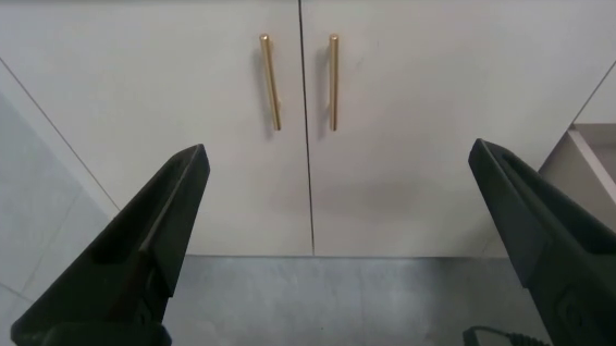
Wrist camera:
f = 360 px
Looking at this photo, is the spot at x=417, y=188 farther from the camera than the spot at x=145, y=103? Yes.
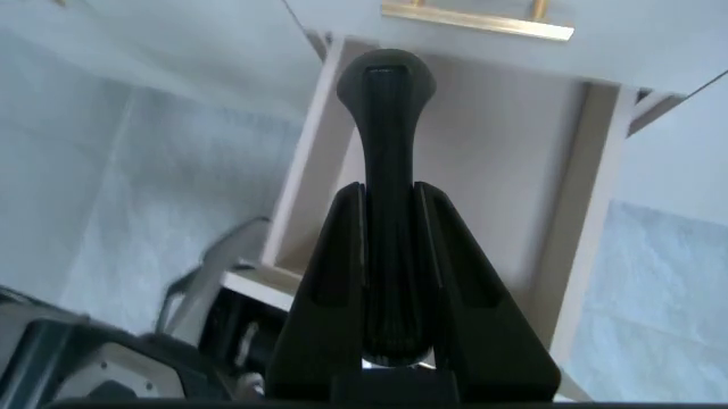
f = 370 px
Looking at this photo, is the spot at x=680, y=310 farther from the camera than the spot at x=25, y=160? No.
